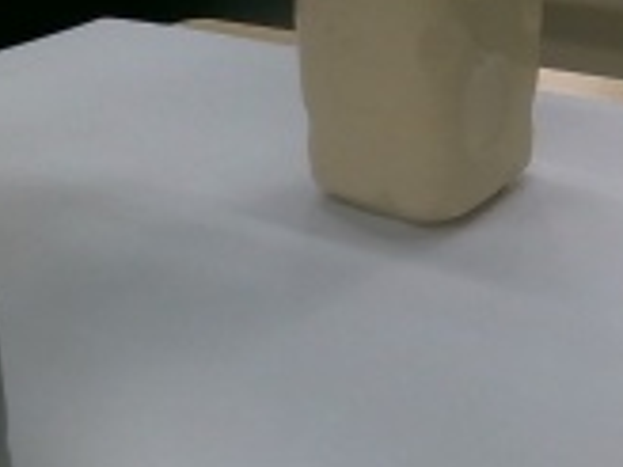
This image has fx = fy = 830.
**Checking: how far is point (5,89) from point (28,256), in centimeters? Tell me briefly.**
Straight line: 26.0 centimeters.

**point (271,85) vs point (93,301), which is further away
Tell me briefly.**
That's point (271,85).

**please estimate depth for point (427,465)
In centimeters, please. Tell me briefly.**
I'd say 22.2 centimeters.

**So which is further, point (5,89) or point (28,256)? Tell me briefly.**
Point (5,89) is farther.

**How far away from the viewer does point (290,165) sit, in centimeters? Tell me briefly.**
Roughly 41.3 centimeters.

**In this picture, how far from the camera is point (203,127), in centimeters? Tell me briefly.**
Approximately 47.0 centimeters.

